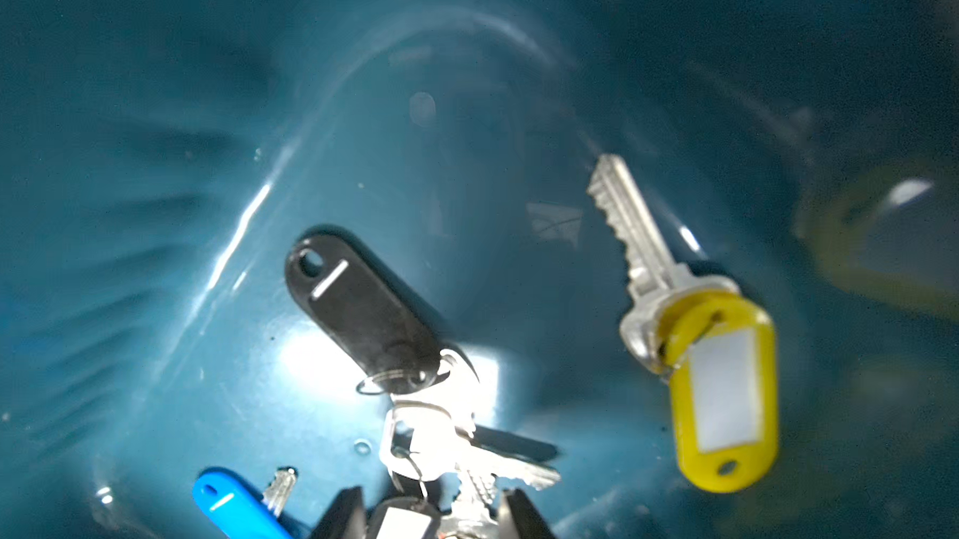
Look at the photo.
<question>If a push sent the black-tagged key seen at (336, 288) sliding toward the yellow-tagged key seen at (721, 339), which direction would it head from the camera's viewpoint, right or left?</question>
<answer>right</answer>
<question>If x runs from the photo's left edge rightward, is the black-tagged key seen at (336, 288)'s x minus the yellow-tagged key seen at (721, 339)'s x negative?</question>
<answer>yes</answer>
